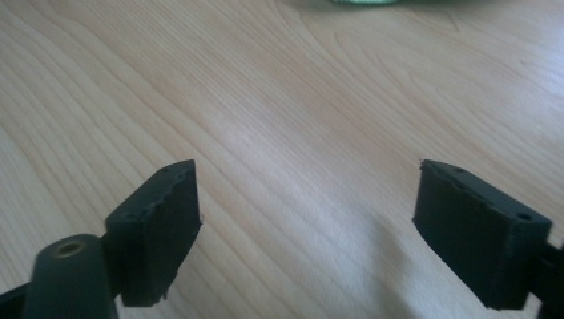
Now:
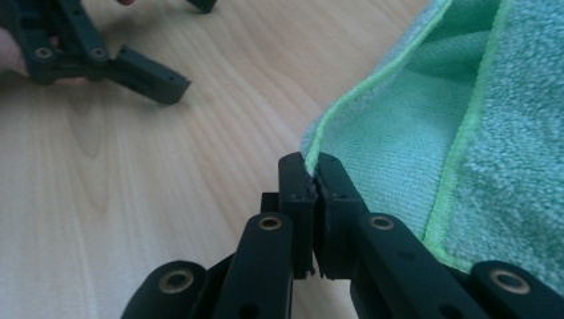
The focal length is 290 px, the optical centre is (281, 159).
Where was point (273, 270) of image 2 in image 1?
on the gripper
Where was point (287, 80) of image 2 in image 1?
[72, 22]
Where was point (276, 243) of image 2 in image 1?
on the gripper
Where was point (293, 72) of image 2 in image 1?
[77, 15]
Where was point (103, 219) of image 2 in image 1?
out of view
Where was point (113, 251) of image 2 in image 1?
out of view
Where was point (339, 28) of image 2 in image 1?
out of view
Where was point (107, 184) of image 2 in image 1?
out of view
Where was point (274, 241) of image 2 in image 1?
on the gripper
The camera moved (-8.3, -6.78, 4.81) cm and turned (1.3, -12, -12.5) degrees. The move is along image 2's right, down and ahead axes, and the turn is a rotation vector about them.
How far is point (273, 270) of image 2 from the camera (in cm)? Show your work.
Match in image 1: it moves with the camera, so can't triangulate
Depth ≈ 5.7 cm
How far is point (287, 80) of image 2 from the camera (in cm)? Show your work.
Match in image 1: (72, 22)
Lens distortion: small
Without the rotation = (72, 22) rotated by (-1.3, 12, 12.5) degrees = (183, 13)
Parallax in x = 183 − 287 = -104 px
Pixels from centre = 183 − 281 = -98 px
Depth = (focal length × move right − pixels from centre × move ahead) ÷ parallax = (290 × (-8.3) − (-98) × 4.81) ÷ (-104) = (-2407 − (-471.38)) ÷ (-104) = -1935.62 ÷ (-104) = 18.6 cm
